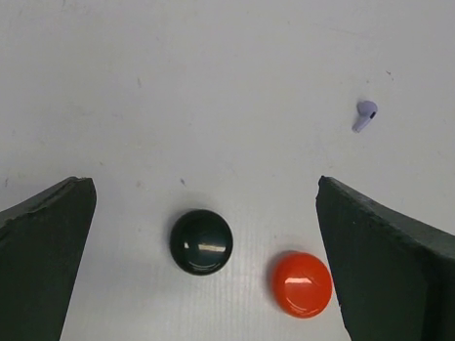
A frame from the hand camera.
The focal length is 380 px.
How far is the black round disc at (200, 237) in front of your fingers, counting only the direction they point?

Roughly 0.044 meters ahead of the tips.

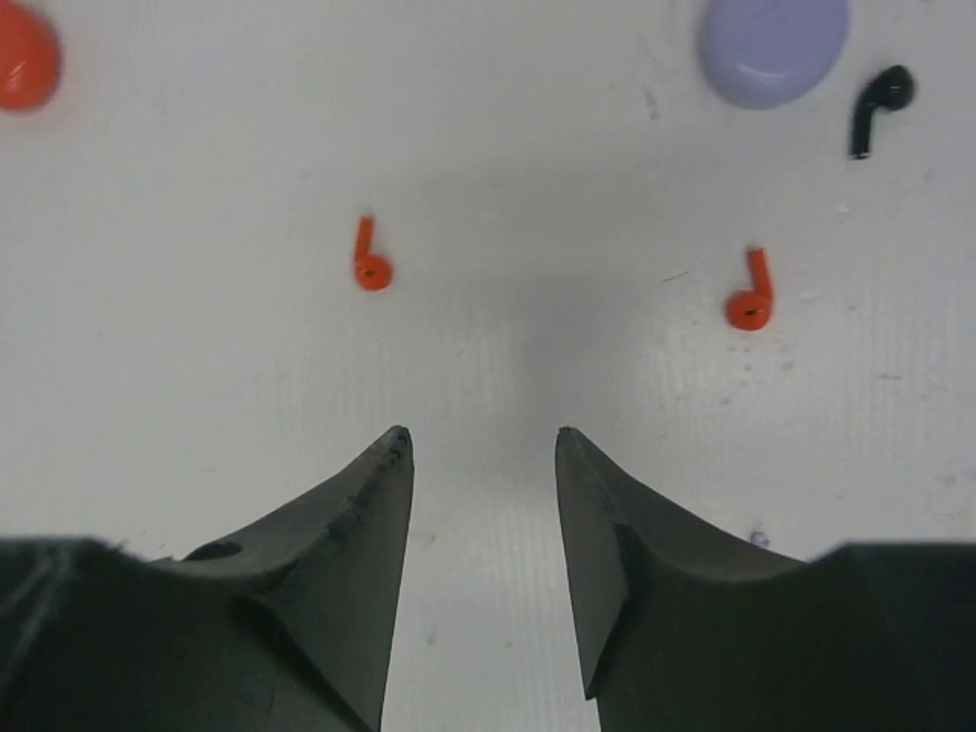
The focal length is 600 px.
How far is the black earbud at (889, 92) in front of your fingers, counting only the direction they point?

Roughly 0.137 meters ahead of the tips.

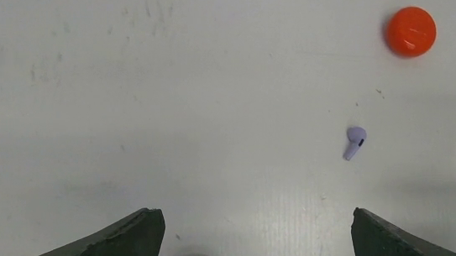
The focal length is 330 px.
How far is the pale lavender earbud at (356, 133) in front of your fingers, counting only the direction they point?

Roughly 0.147 meters ahead of the tips.

